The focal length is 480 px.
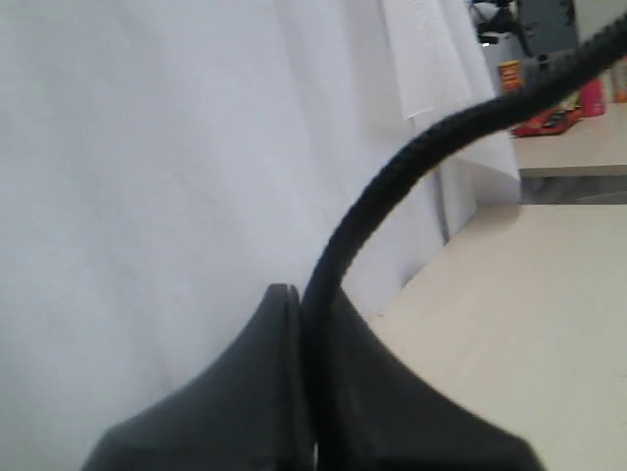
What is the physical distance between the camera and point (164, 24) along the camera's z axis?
45.2cm

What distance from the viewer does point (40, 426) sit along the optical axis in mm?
361

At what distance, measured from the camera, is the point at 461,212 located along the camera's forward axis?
0.919 metres

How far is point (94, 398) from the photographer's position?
1.284ft

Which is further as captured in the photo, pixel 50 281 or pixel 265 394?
pixel 50 281

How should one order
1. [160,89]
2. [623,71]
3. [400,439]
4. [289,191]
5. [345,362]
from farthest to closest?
[623,71]
[289,191]
[160,89]
[345,362]
[400,439]

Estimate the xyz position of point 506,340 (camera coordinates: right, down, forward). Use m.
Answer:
(0.227, 0.148, 0.564)

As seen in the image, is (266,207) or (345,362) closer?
(345,362)

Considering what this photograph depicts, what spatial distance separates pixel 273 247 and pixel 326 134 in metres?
0.175

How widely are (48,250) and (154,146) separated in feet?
0.412

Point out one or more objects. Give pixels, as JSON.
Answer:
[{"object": "cord", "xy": [392, 187]}]

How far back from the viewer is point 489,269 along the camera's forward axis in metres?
0.735

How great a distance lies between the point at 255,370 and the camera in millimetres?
76

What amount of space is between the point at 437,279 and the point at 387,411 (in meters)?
0.713

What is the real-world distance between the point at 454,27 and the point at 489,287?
1.324ft

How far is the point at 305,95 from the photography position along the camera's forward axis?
1.965ft

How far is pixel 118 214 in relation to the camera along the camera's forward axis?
40.9 centimetres

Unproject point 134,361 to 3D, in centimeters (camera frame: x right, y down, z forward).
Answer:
(-15.2, 12.7, 41.8)
